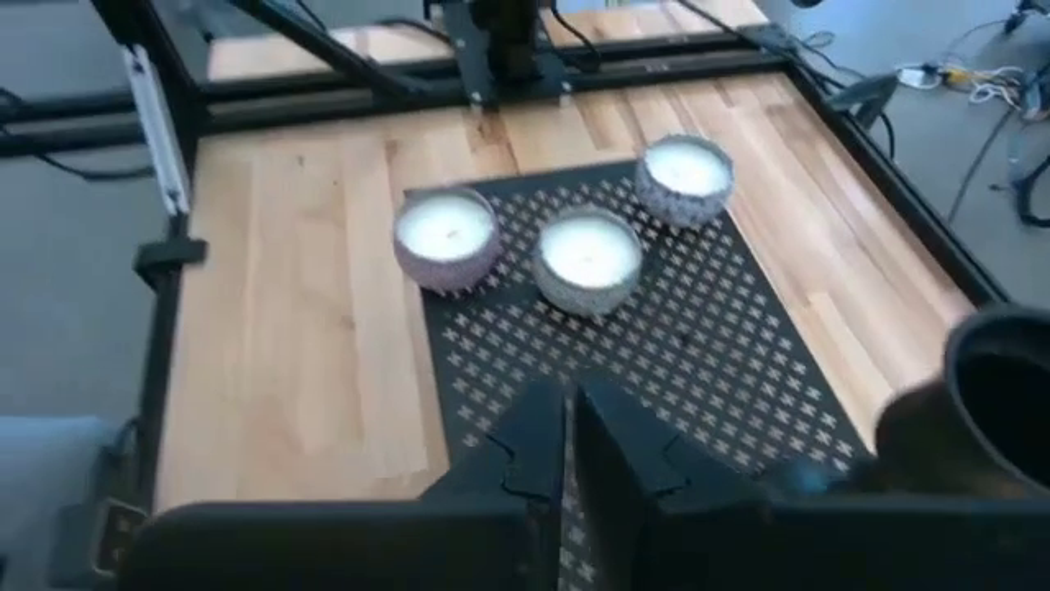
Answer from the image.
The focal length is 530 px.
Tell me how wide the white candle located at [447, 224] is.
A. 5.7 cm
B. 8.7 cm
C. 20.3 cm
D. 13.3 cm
A
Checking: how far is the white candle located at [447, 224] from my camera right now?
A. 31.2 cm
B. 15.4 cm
A
